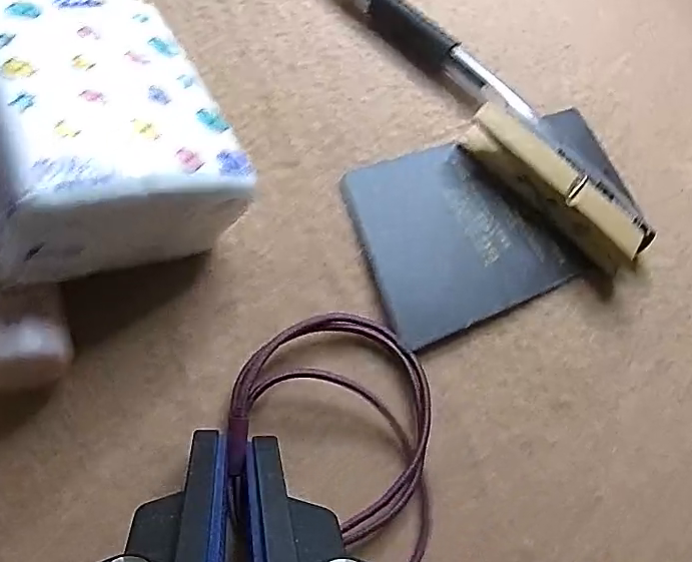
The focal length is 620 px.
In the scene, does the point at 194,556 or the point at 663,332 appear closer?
the point at 194,556

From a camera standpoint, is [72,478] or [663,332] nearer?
[72,478]

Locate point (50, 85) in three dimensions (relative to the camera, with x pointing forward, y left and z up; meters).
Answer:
(0.107, 0.057, 0.039)

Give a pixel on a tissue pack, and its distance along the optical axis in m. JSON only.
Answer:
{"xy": [96, 127], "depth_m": 0.108}

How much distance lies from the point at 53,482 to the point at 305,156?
102 mm

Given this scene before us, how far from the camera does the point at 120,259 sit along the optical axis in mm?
122

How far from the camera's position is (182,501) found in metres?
0.092

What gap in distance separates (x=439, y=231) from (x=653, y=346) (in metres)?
0.074

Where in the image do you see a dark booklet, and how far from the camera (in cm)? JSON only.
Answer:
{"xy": [472, 247], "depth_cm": 16.1}

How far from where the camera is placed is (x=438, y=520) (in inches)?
5.18

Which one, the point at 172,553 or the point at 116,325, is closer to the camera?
the point at 172,553

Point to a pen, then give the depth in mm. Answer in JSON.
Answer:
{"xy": [417, 32], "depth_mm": 181}

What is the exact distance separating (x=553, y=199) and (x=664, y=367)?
0.059 metres

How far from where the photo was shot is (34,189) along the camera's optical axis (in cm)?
9.5

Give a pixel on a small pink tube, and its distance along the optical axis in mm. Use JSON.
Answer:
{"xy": [16, 323], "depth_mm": 108}

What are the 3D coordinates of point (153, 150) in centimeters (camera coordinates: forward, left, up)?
(11.4, 3.7, 2.6)

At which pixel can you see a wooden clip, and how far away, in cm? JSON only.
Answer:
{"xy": [562, 187], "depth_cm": 16.1}

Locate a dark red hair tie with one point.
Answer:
(336, 388)

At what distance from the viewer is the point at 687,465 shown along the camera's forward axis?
153 mm

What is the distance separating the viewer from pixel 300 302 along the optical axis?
14.5cm

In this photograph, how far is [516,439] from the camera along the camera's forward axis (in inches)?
5.67

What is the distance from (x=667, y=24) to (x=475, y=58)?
136 mm

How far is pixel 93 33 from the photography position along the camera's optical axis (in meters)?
0.123
